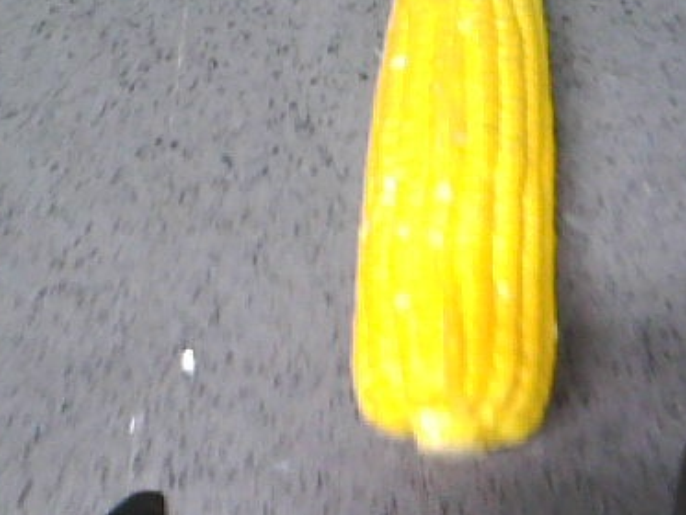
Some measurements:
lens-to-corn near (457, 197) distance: 222 millimeters
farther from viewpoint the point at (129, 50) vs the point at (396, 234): the point at (129, 50)
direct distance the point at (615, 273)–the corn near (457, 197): 65 millimeters
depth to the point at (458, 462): 243 millimeters
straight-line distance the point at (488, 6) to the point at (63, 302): 147 millimeters
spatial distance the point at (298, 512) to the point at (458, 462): 45 millimeters
